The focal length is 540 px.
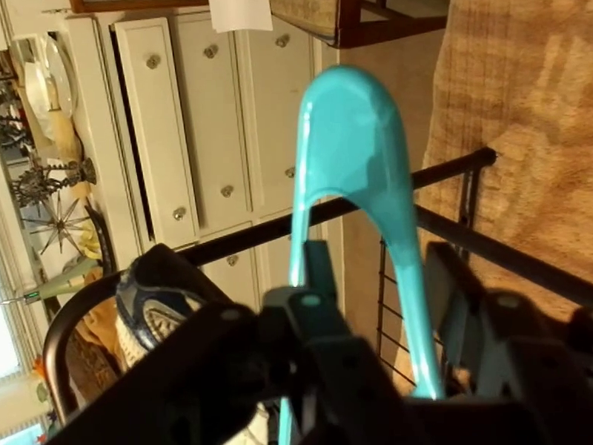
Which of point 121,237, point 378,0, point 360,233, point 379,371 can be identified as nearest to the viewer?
point 379,371

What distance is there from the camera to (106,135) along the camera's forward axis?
152.8 cm

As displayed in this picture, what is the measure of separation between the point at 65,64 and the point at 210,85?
40.5cm

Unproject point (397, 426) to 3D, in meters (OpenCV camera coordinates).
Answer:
(0.015, 0.029, 0.079)

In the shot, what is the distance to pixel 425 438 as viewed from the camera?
7.7 cm

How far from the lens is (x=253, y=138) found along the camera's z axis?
177.1cm

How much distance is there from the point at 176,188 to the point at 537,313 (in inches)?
62.33

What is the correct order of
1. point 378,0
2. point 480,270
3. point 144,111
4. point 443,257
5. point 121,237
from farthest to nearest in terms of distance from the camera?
point 121,237 → point 144,111 → point 378,0 → point 480,270 → point 443,257

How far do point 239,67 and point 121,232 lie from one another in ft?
2.044

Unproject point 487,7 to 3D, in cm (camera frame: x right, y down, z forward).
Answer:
(16.3, -18.5, 47.2)

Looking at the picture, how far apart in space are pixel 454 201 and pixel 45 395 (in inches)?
82.41

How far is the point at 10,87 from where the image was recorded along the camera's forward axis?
7.725 ft

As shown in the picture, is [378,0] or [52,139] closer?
[378,0]

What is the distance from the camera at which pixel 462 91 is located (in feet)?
1.712

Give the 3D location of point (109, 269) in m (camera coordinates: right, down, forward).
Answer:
(-0.610, 0.153, 1.745)

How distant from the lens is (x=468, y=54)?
0.503m

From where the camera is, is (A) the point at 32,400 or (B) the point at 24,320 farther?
(A) the point at 32,400

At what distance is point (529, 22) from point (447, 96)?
11.0 cm

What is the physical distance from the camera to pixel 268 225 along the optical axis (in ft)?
1.320

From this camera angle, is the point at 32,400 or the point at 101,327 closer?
the point at 101,327

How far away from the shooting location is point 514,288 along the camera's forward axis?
0.517 m

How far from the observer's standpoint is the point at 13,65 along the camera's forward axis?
2.168 metres

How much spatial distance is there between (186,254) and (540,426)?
302 millimetres
